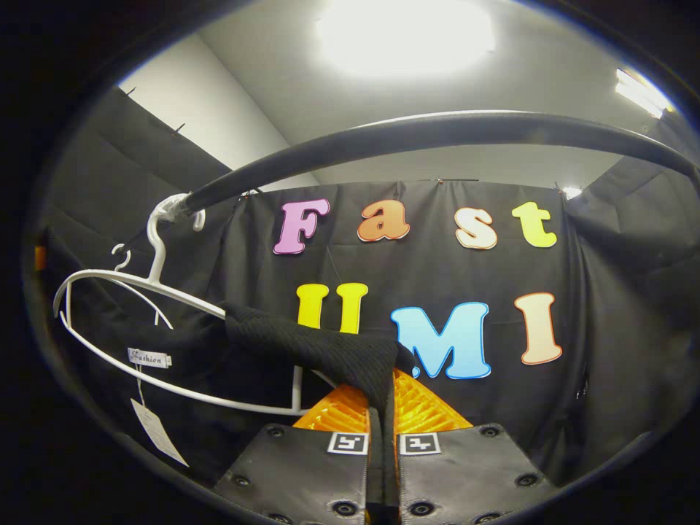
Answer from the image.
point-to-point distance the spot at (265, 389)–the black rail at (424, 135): 0.21 meters.
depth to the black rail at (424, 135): 0.08 meters.
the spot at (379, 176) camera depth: 2.56 meters.
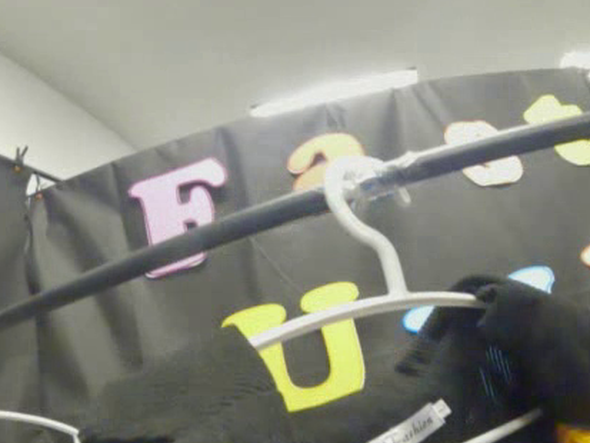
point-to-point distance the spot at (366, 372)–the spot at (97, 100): 2.50 meters.
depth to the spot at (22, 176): 1.40 meters.
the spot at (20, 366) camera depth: 0.99 meters.
